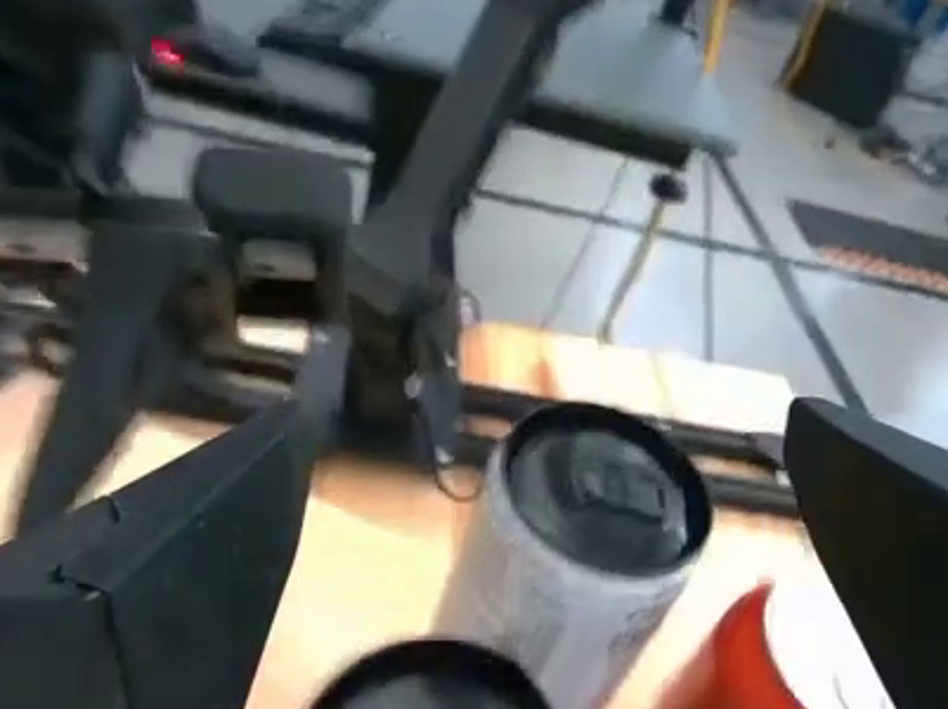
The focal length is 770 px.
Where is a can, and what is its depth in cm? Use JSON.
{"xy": [589, 528], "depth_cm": 17.3}
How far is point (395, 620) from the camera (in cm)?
31.2
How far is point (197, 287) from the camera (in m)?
0.189
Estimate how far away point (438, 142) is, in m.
0.478
